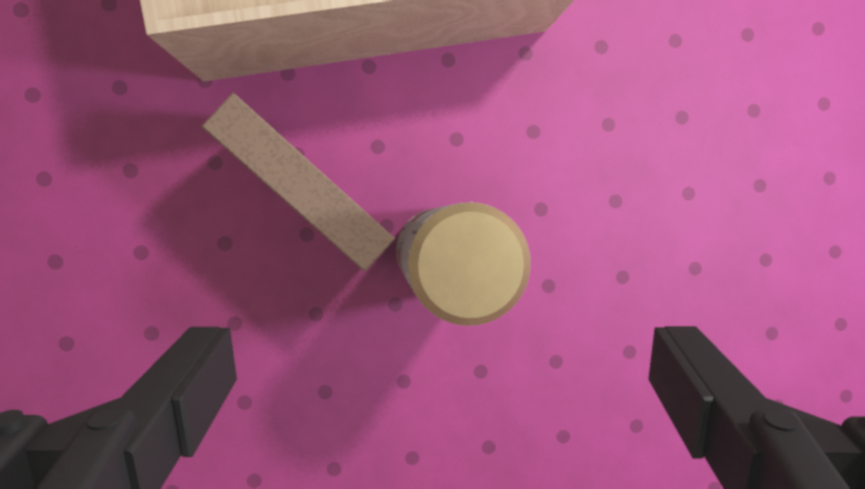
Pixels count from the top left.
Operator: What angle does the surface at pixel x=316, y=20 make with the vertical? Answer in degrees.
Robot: Approximately 0°.
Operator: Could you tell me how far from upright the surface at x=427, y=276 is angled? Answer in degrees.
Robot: Approximately 90°.
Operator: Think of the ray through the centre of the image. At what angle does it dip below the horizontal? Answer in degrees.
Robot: Approximately 84°.
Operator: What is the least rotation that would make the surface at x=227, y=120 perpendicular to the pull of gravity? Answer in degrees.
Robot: Approximately 0°.
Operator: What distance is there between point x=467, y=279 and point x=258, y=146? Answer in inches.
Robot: Approximately 5 inches.
